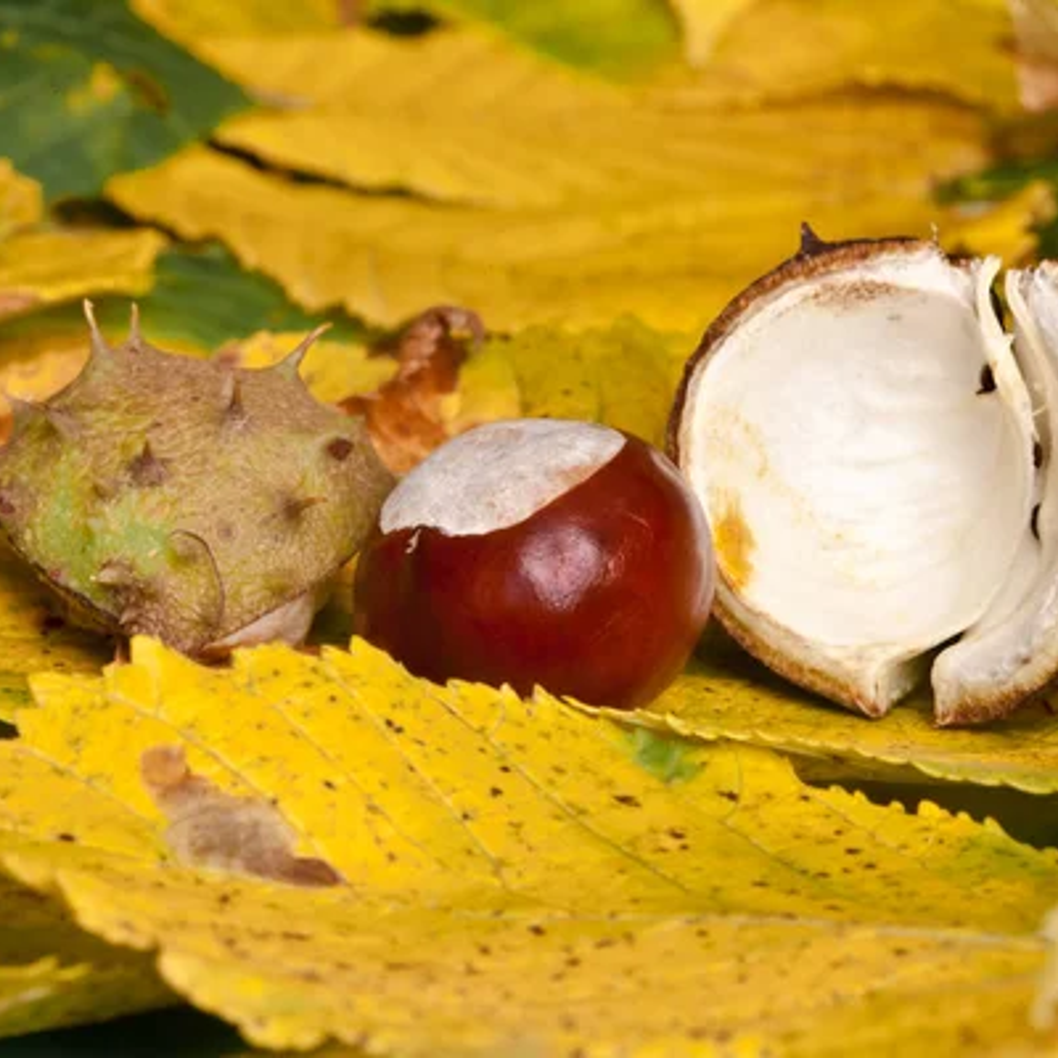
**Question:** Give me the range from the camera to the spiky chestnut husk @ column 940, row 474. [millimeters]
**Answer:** 287 mm.

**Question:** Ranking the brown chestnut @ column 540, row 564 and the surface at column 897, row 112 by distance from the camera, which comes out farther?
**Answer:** The surface at column 897, row 112.

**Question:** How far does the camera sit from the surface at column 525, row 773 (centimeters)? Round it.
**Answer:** 24 cm.

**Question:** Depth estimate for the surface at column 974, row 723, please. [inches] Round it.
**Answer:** 11 in.

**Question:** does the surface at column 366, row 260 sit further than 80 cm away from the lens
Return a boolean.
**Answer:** False

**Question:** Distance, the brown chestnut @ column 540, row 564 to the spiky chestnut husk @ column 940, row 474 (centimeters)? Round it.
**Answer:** 5 cm.

